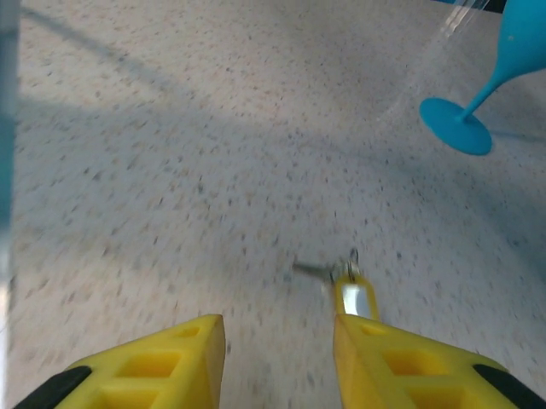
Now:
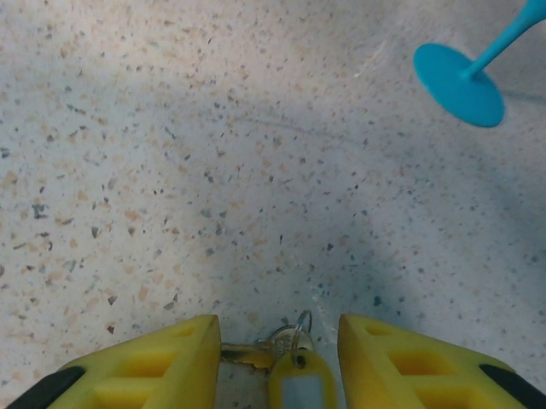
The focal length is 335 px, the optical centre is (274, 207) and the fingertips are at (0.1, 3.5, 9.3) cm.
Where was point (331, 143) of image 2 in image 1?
[362, 161]
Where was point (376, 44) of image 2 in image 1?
[392, 99]
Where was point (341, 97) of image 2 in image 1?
[368, 133]
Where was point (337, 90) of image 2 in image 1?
[365, 129]
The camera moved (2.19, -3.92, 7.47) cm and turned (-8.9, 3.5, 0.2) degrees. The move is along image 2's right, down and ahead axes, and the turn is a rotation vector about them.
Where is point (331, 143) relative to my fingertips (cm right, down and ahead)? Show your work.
Match in image 1: (362, 161)
Lens distortion: small
With the camera's turn undone = (362, 161) rotated by (8.9, -3.5, -0.2) degrees = (343, 107)
Disparity in y = 107 - 143 = -36 px
Pixels from centre = 107 - 207 = -100 px
Depth = (focal length × move down - pixels from centre × move ahead) / disparity = (335 × (-3.92) - (-100) × 7.47) / (-36) = (-1313.2 - (-747)) / (-36) = -566.2 / (-36) = 15.7 cm
Right of the camera = (x - centre x) × depth / focal length = (331 - 274) × 15.7 / 335 = 2.7 cm
Down from the camera = (y - centre y) × depth / focal length = (143 - 207) × 15.7 / 335 = -3.0 cm
From the fingertips = (right, down, depth) - fingertips = (2.7, -3.0, 15.7) - (0.1, 3.5, 9.3) = (2.6, -6.5, 6.4) cm
If I closed now, would that point be between the fingertips? no
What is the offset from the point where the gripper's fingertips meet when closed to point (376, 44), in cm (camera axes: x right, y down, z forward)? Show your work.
Match in image 1: (392, 99)
Lens distortion: small
With the camera's turn undone = (392, 99) rotated by (8.9, -3.5, -0.2) degrees = (376, 41)
Disparity in y = 41 - 44 = -3 px, too small to triangulate
Depth ≈ 21.5 cm
Right of the camera = (x - centre x) × depth / focal length = (376 - 274) × 21.5 / 335 = 6.5 cm
Down from the camera = (y - centre y) × depth / focal length = (44 - 207) × 21.5 / 335 = -10.5 cm
From the fingertips = (right, down, depth) - fingertips = (6.5, -10.5, 21.5) - (0.1, 3.5, 9.3) = (6.4, -14.0, 12.2) cm
If I closed now, would that point be between the fingertips? no
